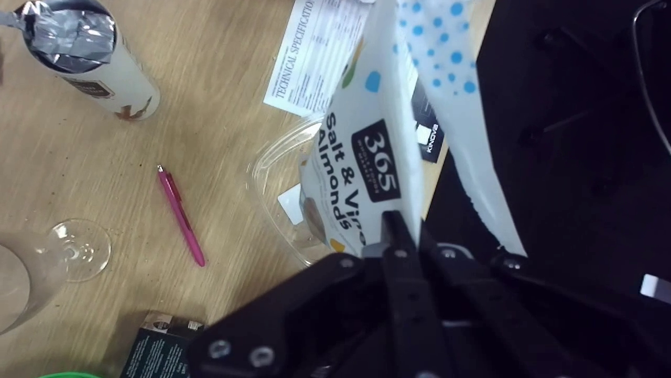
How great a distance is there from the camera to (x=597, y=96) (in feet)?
5.414

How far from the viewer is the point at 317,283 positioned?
0.109m

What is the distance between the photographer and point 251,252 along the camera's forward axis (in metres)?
0.517

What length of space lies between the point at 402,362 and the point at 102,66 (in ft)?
1.109

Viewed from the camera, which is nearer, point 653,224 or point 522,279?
point 522,279

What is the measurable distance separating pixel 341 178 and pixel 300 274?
88mm

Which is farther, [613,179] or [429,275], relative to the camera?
[613,179]

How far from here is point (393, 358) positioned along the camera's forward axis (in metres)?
0.075

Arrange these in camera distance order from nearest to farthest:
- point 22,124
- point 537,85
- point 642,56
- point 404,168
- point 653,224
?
point 404,168 → point 22,124 → point 642,56 → point 537,85 → point 653,224

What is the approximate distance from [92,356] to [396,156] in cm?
50.2

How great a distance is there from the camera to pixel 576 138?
1623mm

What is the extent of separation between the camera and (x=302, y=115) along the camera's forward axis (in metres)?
0.535

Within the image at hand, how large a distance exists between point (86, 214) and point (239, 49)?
0.284 metres

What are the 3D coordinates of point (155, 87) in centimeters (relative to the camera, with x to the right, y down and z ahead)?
(-21.9, -12.6, 47.0)

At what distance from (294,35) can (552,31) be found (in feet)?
4.802

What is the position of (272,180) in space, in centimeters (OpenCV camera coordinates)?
(-8.6, -1.4, 52.4)

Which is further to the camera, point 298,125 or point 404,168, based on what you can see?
point 298,125

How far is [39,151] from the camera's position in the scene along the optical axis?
0.459 m

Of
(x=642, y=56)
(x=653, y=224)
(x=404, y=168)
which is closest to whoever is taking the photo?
(x=404, y=168)

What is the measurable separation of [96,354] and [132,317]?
0.192 ft

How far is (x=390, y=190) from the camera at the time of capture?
0.537 feet

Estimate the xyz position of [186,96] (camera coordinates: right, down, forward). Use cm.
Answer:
(-19.3, -12.2, 49.8)

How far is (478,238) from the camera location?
4.959ft
